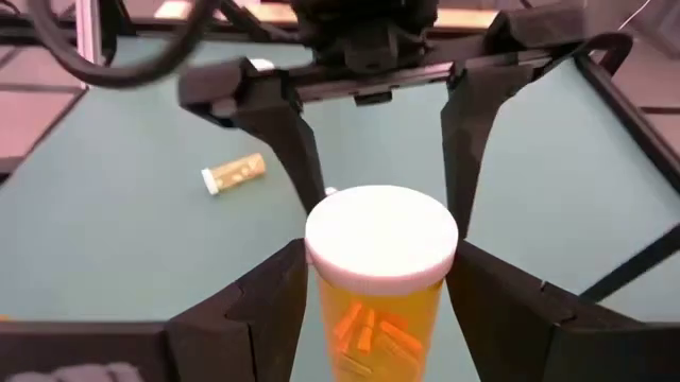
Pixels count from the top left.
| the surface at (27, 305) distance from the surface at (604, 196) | 558 mm |
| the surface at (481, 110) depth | 150 mm |
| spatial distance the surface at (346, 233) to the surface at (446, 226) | 29 mm |
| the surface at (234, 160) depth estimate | 392 mm |
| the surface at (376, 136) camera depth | 425 mm |
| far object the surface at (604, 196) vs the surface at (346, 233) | the surface at (604, 196) |
